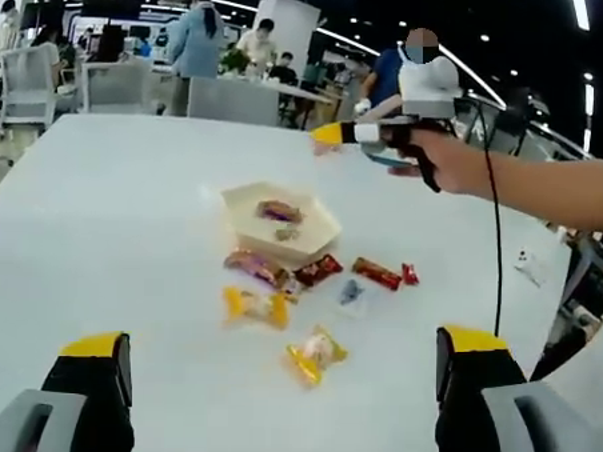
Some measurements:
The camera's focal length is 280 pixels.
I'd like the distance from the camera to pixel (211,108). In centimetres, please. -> 104.2 centimetres
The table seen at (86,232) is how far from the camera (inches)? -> 12.8 inches
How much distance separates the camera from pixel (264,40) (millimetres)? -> 3377 millimetres
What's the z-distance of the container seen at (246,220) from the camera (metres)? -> 0.475 metres
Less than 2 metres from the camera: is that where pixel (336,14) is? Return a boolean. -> False
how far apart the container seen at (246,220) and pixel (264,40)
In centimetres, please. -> 392.7 centimetres
